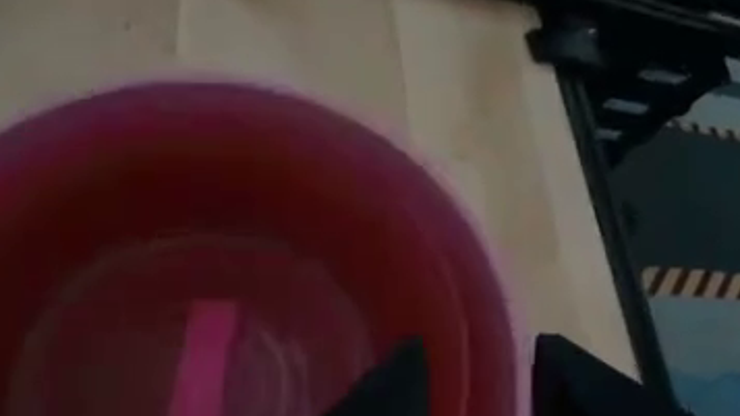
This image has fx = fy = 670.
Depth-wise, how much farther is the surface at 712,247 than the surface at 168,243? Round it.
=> 51 inches.
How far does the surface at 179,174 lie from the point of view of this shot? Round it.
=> 8 inches.
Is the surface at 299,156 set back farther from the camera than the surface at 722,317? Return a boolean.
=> False
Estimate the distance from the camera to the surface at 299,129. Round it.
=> 8 inches.
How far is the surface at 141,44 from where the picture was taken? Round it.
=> 14 inches.
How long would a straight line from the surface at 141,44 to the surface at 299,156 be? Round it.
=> 8 inches.
